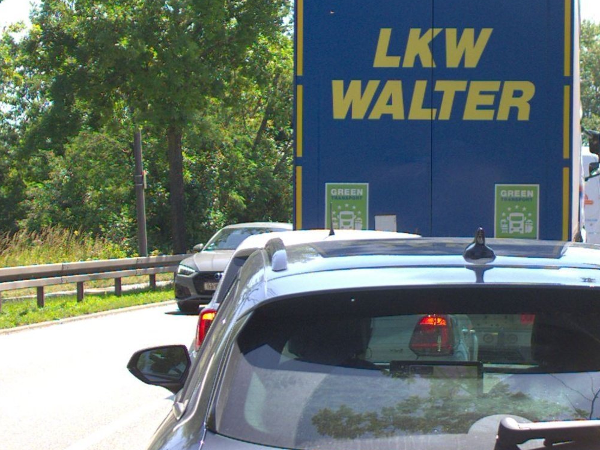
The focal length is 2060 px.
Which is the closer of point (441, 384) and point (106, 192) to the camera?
point (441, 384)

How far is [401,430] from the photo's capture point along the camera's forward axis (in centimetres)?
413

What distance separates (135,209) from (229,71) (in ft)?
43.2

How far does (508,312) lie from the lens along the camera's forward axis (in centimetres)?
426

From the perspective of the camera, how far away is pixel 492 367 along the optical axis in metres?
4.27

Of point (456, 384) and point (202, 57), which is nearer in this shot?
point (456, 384)

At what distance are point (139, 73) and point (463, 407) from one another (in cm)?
3671

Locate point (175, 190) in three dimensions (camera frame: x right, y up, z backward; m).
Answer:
(-3.03, 0.84, -50.12)

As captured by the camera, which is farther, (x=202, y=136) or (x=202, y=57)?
(x=202, y=136)

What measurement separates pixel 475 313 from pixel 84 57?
35.9 m

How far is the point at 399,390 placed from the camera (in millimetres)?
4168

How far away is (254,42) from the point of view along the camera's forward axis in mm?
40394

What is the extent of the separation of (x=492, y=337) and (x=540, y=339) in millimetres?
102

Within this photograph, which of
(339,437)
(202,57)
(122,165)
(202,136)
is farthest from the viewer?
(122,165)

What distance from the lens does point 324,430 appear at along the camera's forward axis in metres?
4.05

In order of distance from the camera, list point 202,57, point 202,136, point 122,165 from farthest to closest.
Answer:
point 122,165 > point 202,136 > point 202,57

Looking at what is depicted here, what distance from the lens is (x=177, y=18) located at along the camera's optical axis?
38542 millimetres

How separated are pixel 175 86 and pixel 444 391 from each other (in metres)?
35.6

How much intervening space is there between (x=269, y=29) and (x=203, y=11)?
2.76 meters

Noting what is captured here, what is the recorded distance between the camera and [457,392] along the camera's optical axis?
13.7 feet

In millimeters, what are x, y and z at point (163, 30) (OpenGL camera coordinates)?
(-2577, 3642, -38919)

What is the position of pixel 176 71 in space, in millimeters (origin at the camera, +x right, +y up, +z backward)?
(-2393, 2974, -40069)

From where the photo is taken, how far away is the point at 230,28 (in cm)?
3896
